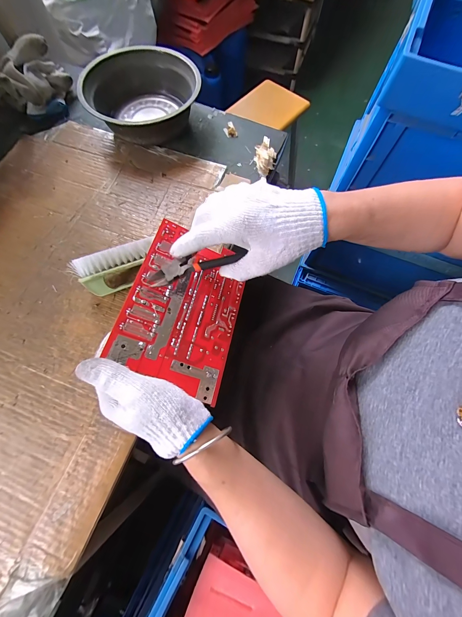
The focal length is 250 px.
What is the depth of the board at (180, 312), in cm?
30.2
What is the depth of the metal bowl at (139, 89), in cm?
44.1
